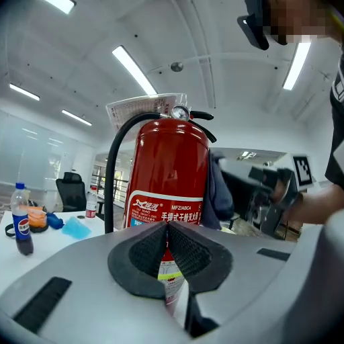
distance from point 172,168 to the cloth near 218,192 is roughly eight centimetres
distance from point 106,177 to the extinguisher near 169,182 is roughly ten centimetres
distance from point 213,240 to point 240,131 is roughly three hundred twenty-two centimetres
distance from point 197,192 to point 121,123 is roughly eighteen centimetres
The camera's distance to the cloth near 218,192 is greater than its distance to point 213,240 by seven centimetres.
